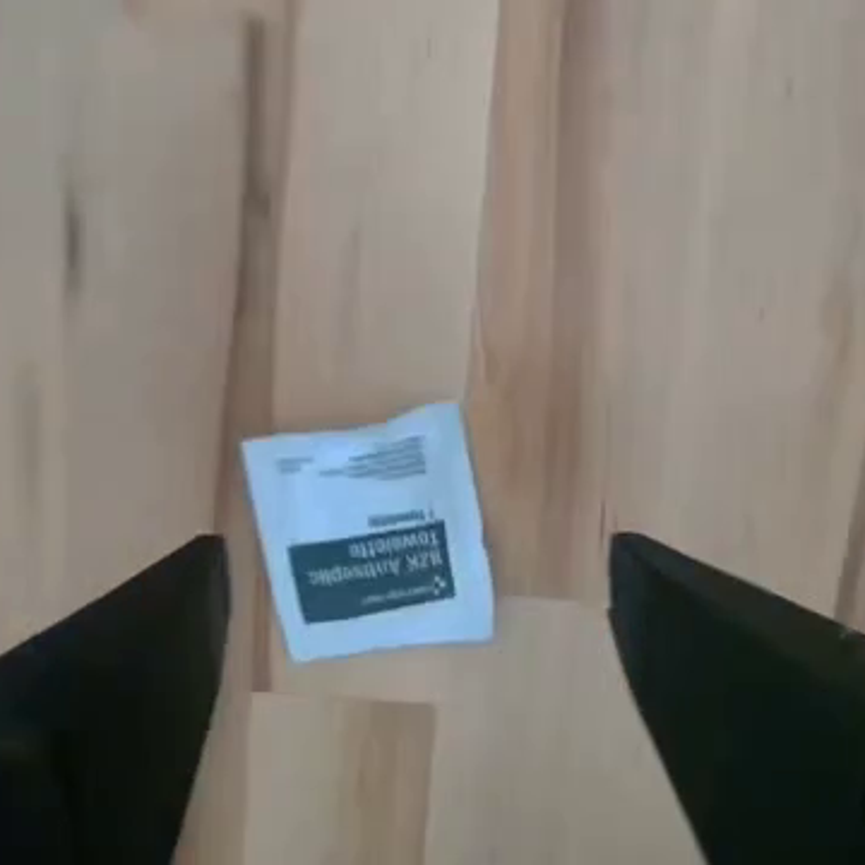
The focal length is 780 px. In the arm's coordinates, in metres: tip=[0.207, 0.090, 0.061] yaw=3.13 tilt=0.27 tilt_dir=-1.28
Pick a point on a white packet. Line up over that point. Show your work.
White packet: at (366, 508)
Going straight down, the gripper lands at: (425, 494)
Offset right in the image ≈ -0.013 m
Offset up in the image ≈ -0.003 m
Image right, in the arm's axes = (cos(yaw), sin(yaw)) = (cos(3.13), sin(3.13)) = (-1.000, 0.012)
Image up, in the arm's axes = (-sin(yaw), cos(yaw)) = (-0.012, -1.000)
Move = offset right · image right + offset up · image up = -0.013 · (-1.000, 0.012) + (-0.003) · (-0.012, -1.000) = (0.013, 0.003) m
Goal = tip + move = (0.207, 0.090) + (0.013, 0.003) = (0.220, 0.093) m
Distance to move = √(0.013² + 0.003²) = 0.013 m
Already lined up (within 0.02 m)? 0.013 < 0.02, so yes
